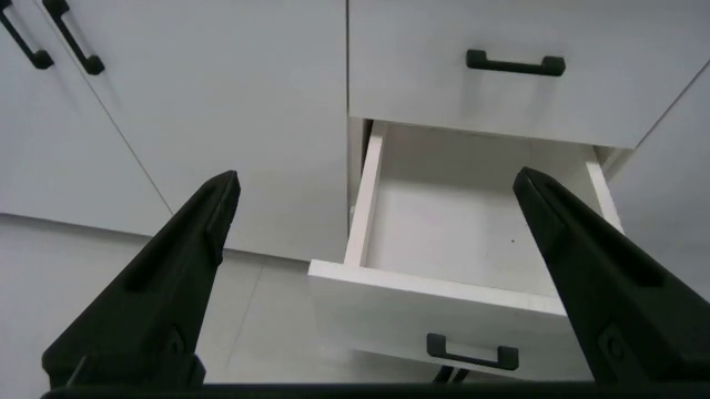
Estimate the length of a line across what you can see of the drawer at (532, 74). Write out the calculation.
Real size: about 37.1 cm
Endpoints: (350, 74), (696, 74)
Size in pixels = 696 - 350 = 346 px
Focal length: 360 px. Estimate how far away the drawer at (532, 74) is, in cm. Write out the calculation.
Depth = focal length * real size / size in pixels = 360 * 37.1 / 346 = 38.6 cm
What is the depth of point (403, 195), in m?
0.622
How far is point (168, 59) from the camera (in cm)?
46.5
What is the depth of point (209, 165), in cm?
61.0
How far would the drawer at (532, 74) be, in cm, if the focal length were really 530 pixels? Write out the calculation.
Depth = focal length * real size / size in pixels = 530 * 37.1 / 346 = 56.8 cm
